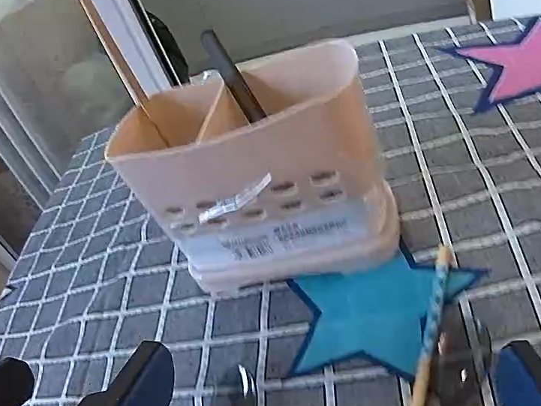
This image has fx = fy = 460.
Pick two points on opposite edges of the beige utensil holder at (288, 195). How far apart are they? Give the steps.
True size ~ 12.9 cm
Opposite edges: (226, 89), (276, 278)
Size in pixels = sqrt((276 - 226)**2 + (278 - 89)**2) = 196 px
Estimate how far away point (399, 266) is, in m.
0.300
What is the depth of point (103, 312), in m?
0.348
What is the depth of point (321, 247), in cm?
29.4
